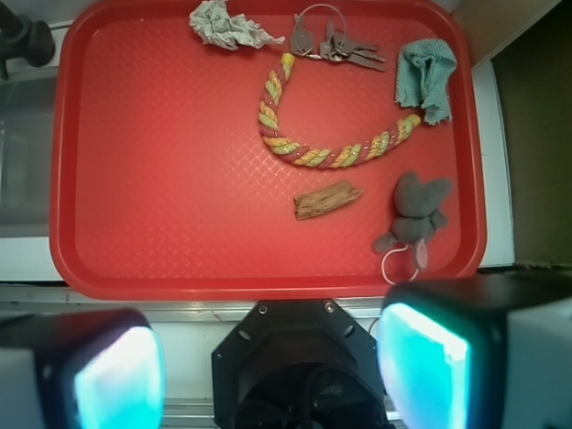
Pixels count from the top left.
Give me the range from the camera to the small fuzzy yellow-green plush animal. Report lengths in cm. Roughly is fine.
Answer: not in the image
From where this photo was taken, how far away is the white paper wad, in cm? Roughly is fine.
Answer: 29
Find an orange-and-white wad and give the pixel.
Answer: no orange-and-white wad in this image
